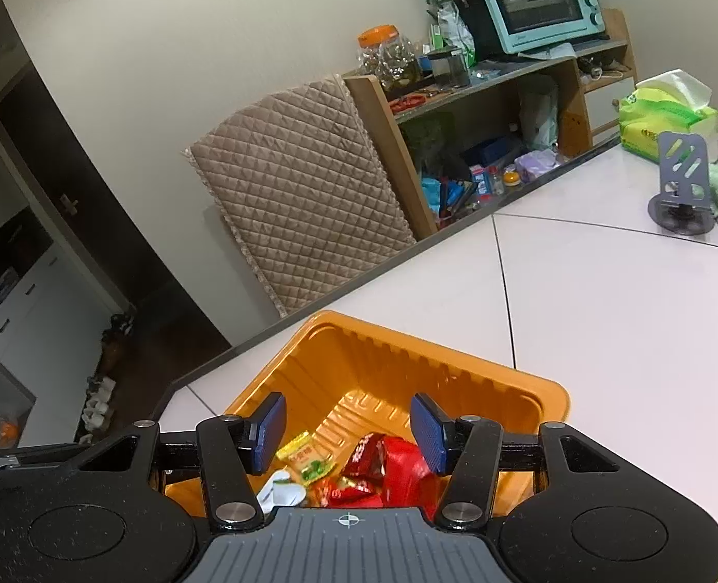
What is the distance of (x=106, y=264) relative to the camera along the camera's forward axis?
253.2 centimetres

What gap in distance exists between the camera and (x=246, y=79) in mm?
967

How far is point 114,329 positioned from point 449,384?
9.445ft

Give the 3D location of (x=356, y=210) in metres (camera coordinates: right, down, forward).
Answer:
(-0.005, -0.215, 1.015)

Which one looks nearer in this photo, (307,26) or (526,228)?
(526,228)

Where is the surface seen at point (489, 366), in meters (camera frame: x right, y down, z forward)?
(0.079, 0.044, 0.220)

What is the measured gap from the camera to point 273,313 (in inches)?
55.63

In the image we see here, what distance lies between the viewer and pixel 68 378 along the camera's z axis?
5.930 ft

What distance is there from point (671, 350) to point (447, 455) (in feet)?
0.857

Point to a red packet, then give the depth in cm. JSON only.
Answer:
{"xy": [400, 467], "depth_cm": 21.5}

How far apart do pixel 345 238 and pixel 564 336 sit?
802mm

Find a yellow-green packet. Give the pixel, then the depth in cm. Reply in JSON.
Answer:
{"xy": [308, 459], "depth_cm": 27.9}

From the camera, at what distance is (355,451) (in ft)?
0.858

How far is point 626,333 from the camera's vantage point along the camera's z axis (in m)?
0.260

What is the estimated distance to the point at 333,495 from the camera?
9.35 inches

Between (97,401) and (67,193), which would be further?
(67,193)

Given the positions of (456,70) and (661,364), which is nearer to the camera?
(661,364)

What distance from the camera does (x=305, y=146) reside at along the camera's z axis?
916 mm

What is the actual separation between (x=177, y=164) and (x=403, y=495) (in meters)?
1.135
